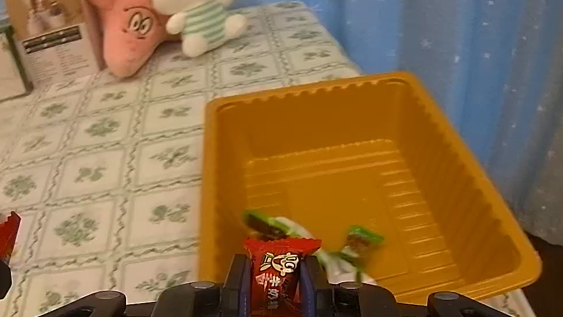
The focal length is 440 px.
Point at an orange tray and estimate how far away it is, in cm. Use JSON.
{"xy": [367, 152], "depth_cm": 44.1}
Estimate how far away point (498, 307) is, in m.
0.281
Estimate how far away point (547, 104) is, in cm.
97.3
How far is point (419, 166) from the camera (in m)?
0.392
